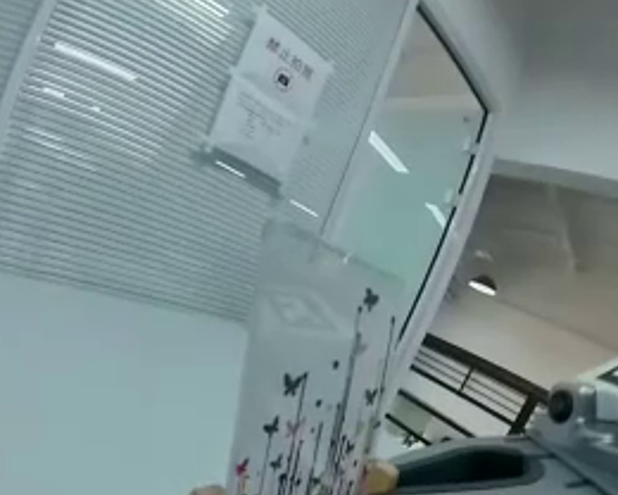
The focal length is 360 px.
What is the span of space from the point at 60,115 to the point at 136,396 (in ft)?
2.498

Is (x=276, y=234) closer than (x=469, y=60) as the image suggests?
Yes

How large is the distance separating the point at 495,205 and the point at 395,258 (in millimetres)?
3798

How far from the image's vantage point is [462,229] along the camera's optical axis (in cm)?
216.5

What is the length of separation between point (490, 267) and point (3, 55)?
21.198ft

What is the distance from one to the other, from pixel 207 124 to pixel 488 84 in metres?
1.778

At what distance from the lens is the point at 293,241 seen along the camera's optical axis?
115 mm

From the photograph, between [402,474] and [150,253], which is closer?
[402,474]

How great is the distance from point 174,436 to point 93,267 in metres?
0.694

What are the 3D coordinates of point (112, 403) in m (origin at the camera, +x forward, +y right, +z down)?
(0.368, -0.241, 0.184)

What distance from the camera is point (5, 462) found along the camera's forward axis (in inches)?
7.60

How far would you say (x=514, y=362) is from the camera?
17.722 ft

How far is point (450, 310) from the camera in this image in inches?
252.55

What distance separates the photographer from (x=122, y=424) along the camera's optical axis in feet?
1.095

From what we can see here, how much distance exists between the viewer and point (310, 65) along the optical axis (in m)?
1.262

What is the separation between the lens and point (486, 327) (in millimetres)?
5980

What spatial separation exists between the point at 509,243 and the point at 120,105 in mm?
5785

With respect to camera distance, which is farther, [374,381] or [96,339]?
[96,339]

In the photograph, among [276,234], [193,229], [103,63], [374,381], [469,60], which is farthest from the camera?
[469,60]

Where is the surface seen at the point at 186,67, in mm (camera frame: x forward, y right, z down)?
(992, -320, -525)

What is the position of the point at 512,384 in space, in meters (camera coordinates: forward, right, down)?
(1.760, 1.112, 0.654)

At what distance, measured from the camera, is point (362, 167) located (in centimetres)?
158.7

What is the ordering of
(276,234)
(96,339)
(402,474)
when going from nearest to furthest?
(276,234) < (402,474) < (96,339)
